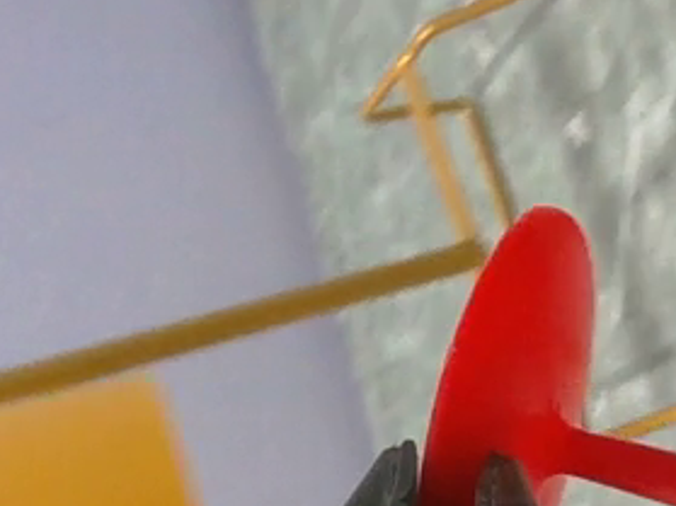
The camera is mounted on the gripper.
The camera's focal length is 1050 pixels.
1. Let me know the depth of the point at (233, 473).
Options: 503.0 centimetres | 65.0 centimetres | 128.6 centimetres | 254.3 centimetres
65.0 centimetres
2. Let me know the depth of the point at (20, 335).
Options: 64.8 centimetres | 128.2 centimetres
64.8 centimetres
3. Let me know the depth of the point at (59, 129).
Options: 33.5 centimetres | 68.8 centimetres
68.8 centimetres
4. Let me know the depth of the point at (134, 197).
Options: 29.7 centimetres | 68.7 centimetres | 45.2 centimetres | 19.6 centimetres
68.7 centimetres
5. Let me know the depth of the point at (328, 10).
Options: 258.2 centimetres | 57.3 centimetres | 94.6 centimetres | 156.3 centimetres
57.3 centimetres
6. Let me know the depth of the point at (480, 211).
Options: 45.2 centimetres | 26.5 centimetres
45.2 centimetres
